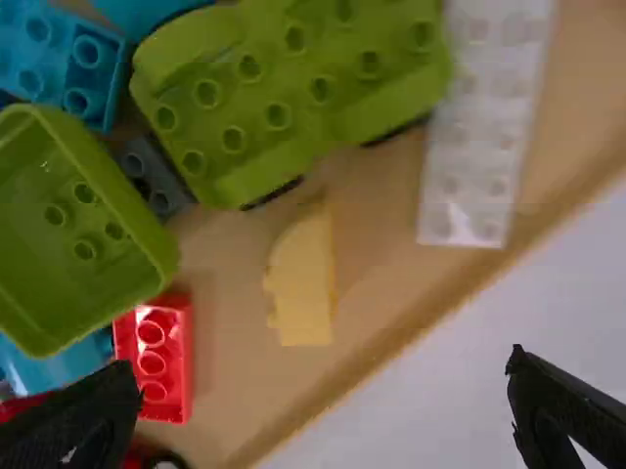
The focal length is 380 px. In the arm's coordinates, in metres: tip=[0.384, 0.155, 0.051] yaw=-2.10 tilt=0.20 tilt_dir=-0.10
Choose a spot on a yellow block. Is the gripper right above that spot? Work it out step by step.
Yellow block: at (304, 277)
Going straight down, the gripper lands at: (333, 299)
Offset right in the image ≈ -0.010 m
Offset up in the image ≈ 0.009 m
Image right, in the arm's axes = (cos(yaw), sin(yaw)) = (cos(-2.10), sin(-2.10)) = (-0.505, -0.863)
Image up, in the arm's axes = (-sin(yaw), cos(yaw)) = (0.863, -0.505)
Move = offset right · image right + offset up · image up = -0.010 · (-0.505, -0.863) + 0.009 · (0.863, -0.505) = (0.013, 0.004) m
New position = tip + move = (0.384, 0.155) + (0.013, 0.004) = (0.397, 0.159) m
Distance to move = √(0.013² + 0.004²) = 0.014 m
Lined up (within 0.02 m)? 0.014 < 0.02, so yes
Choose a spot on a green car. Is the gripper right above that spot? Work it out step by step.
Green car: at (283, 88)
Going straight down, the gripper lands at: (333, 299)
Offset right in the image ≈ -0.017 m
Offset up in the image ≈ 0.072 m
Image right, in the arm's axes = (cos(yaw), sin(yaw)) = (cos(-2.10), sin(-2.10)) = (-0.505, -0.863)
Image up, in the arm's axes = (-sin(yaw), cos(yaw)) = (0.863, -0.505)
Move = offset right · image right + offset up · image up = -0.017 · (-0.505, -0.863) + 0.072 · (0.863, -0.505) = (0.071, -0.022) m
New position = tip + move = (0.384, 0.155) + (0.071, -0.022) = (0.455, 0.133) m
Distance to move = √(0.071² + (-0.022)²) = 0.074 m
Lined up (within 0.02 m)? 0.074 ≥ 0.02, so no
